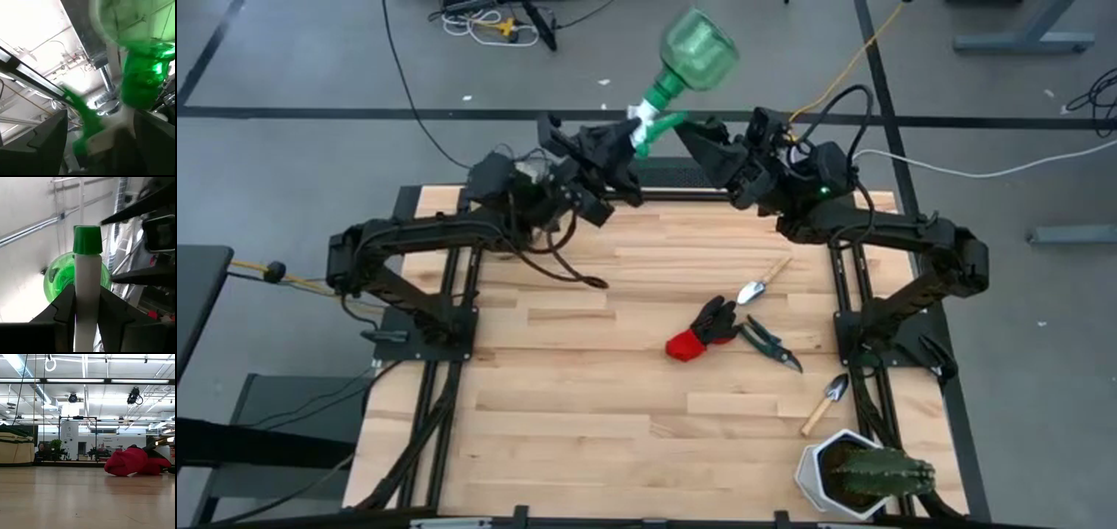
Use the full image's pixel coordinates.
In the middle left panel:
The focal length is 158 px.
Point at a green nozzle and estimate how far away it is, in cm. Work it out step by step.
Pixel: (87, 240)
Opposite edges: (87, 225), (87, 254)
Span in the image = 254 - 225 = 29 px
Actual span ≈ 1.5 cm
Depth = focal length × actual span / span in the image = 158 × 1.5 / 29 = 8.2 cm
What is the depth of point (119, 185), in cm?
300.3
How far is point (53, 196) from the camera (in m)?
2.156
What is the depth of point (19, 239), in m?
2.005
